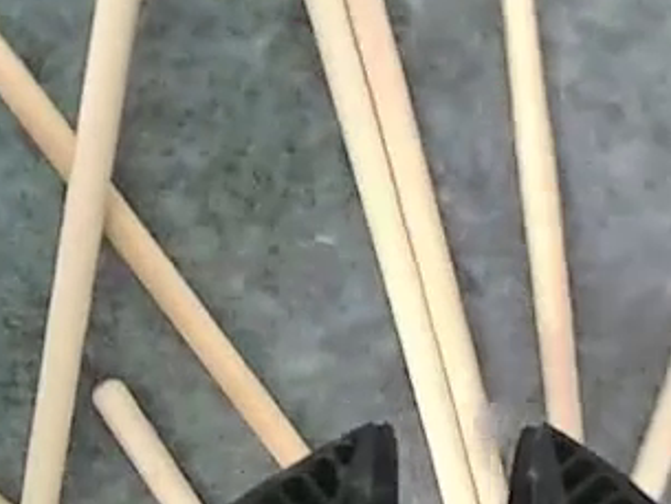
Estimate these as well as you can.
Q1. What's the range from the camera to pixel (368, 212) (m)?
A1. 0.156 m.

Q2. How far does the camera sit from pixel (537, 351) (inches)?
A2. 6.3 in.

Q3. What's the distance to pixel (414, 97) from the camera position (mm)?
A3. 153 mm.

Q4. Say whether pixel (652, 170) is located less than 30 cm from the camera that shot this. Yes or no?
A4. Yes.

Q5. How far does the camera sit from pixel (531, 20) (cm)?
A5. 14.7 cm.

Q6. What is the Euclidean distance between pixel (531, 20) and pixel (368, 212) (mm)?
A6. 38 mm.

